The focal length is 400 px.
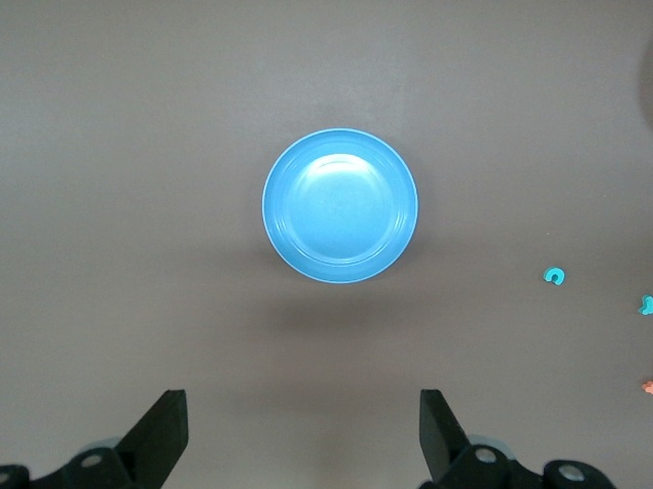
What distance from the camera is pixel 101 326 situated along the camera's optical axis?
56.6 cm

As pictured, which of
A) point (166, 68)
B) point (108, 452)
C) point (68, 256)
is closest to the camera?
point (108, 452)

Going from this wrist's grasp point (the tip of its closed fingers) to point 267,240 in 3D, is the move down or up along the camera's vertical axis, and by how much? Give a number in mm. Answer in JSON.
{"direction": "up", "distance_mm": 73}

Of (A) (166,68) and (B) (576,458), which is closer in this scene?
(A) (166,68)

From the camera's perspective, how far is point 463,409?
0.58 metres

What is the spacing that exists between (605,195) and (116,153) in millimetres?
646

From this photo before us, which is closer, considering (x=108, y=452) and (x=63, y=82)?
(x=108, y=452)

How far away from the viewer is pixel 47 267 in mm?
550

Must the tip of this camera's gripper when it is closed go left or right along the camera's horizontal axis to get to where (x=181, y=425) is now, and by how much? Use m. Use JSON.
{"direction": "left", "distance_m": 0.045}

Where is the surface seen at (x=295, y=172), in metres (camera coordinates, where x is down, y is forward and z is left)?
(-0.099, 0.513, 0.044)

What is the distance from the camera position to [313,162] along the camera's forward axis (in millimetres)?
512

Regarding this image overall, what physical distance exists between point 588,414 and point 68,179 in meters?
0.81

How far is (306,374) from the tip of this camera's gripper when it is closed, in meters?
0.43

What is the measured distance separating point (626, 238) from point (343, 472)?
0.53m

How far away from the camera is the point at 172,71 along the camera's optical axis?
19.56 inches

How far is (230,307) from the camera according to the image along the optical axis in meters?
0.56

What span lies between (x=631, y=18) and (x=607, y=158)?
0.16 meters

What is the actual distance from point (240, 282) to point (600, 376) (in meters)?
0.53

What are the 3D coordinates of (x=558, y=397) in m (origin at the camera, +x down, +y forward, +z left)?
(0.218, 0.573, -0.335)

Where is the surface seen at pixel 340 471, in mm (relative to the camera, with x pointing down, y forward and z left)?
(341, 603, -16)

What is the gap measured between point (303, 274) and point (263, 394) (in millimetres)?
201

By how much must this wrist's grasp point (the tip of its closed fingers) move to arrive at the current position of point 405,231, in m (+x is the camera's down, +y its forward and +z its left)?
(-0.084, 0.348, -0.108)

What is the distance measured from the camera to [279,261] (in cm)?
54.2

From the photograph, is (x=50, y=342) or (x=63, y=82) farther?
(x=50, y=342)

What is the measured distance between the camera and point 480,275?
0.54m

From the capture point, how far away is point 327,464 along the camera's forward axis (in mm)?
601

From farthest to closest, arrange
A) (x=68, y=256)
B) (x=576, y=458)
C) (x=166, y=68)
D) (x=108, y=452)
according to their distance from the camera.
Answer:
(x=576, y=458)
(x=68, y=256)
(x=166, y=68)
(x=108, y=452)
